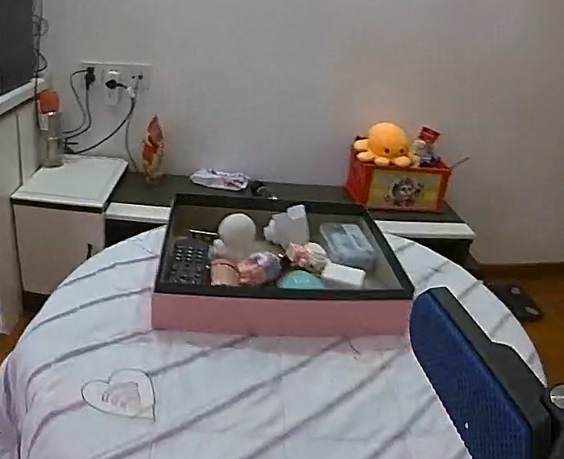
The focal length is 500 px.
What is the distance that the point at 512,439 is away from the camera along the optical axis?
3.05 inches

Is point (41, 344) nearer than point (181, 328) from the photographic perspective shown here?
Yes

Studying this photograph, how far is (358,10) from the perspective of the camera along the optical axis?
5.217ft

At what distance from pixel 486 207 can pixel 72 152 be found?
65.90 inches

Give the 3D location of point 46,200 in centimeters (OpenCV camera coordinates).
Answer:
(-71.0, -7.4, 138.4)

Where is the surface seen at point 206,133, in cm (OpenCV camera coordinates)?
(-26.6, -34.0, 172.8)

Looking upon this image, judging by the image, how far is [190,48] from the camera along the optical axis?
62.56 inches

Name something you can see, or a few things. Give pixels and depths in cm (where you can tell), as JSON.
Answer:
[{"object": "clear box", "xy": [347, 244]}, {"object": "round table", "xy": [213, 424], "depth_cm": 40.2}, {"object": "orange plush octopus", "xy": [386, 143], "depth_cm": 159.9}, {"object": "pink-sided tray", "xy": [281, 315], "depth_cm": 52.2}, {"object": "low TV cabinet", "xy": [308, 189]}, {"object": "teal oval case", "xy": [299, 281]}]

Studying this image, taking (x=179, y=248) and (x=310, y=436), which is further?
(x=179, y=248)

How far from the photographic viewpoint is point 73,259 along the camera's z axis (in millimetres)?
1473

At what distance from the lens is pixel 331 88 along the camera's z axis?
5.588ft

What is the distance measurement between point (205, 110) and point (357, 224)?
1107 millimetres

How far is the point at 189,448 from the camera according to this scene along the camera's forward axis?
1.222 ft

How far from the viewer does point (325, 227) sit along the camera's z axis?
2.325ft

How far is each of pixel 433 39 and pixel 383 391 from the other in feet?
5.016

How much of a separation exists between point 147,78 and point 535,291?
187.4 cm

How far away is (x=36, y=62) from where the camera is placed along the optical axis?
1.507m

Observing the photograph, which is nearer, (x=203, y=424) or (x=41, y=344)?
(x=203, y=424)
